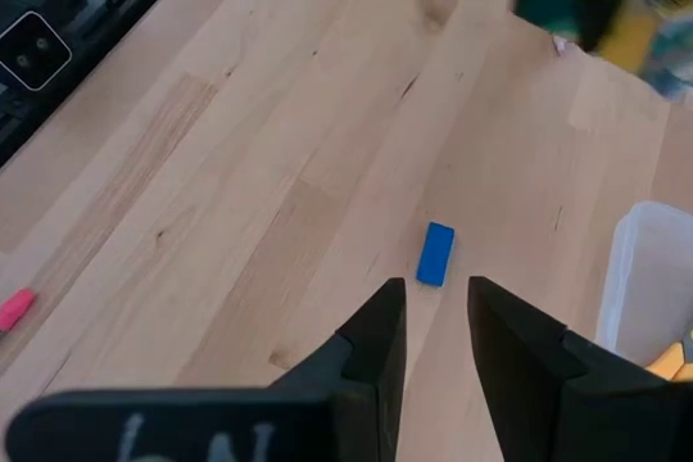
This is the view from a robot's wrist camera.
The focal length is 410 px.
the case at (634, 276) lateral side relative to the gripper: Right
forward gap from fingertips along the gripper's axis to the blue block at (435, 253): 19.8 cm
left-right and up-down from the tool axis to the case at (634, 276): Right 18.1 cm, down 9.9 cm
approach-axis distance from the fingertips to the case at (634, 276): 20.7 cm
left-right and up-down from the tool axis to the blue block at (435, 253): Right 1.5 cm, down 7.4 cm
